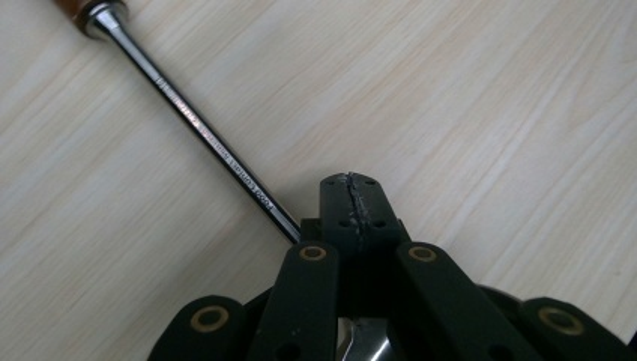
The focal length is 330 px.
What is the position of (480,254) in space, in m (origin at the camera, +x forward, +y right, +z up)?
(0.126, 0.062, -0.029)

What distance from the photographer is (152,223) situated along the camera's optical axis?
112 millimetres

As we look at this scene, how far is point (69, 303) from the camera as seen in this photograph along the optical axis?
10.7 centimetres

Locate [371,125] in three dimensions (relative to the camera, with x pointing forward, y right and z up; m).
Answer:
(0.125, 0.020, 0.021)

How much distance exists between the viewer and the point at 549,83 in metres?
0.14

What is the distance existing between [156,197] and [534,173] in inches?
5.70

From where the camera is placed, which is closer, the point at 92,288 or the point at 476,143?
the point at 92,288

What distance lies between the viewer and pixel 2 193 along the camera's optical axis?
107mm

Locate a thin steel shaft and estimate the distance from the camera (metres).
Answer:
(203, 136), 0.112 metres

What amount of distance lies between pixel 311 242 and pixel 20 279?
102mm

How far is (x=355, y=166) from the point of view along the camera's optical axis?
122mm

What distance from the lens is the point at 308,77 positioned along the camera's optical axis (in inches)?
4.85

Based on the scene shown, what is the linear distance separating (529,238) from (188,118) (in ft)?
0.45

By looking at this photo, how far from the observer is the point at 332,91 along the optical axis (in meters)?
0.12

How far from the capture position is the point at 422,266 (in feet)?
0.22

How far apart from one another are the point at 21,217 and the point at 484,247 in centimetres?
16.5

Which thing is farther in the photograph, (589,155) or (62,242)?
(589,155)
